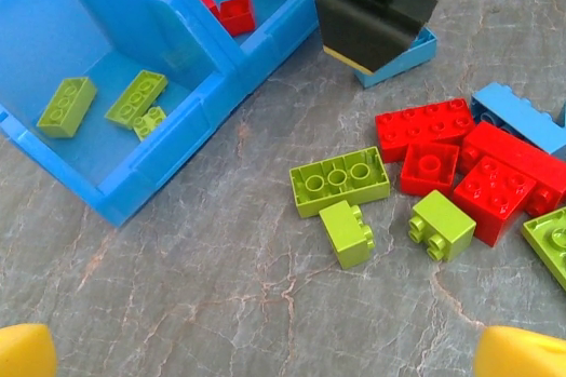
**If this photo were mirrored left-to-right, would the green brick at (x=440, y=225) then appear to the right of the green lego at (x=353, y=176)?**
No

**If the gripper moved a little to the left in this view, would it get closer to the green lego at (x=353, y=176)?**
No

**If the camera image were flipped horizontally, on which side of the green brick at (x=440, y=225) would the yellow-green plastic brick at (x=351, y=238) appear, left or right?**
Right

